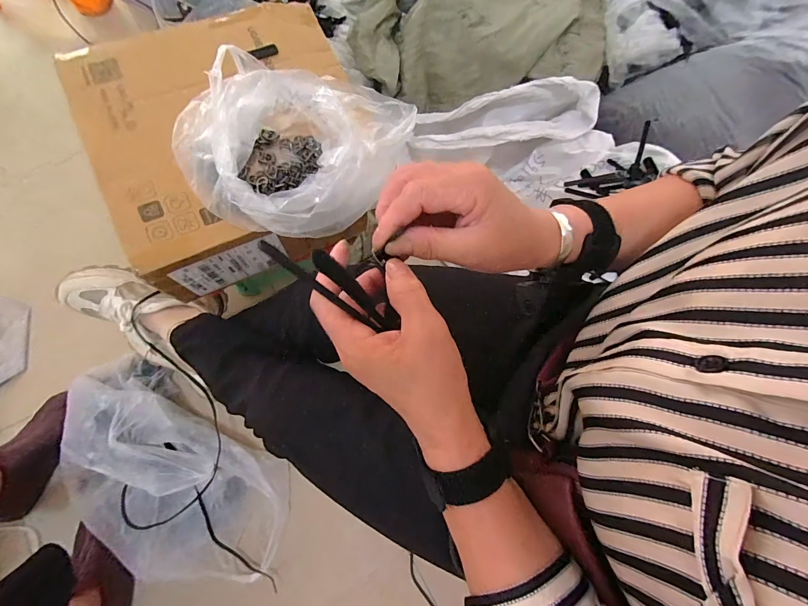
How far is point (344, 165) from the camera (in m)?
0.38
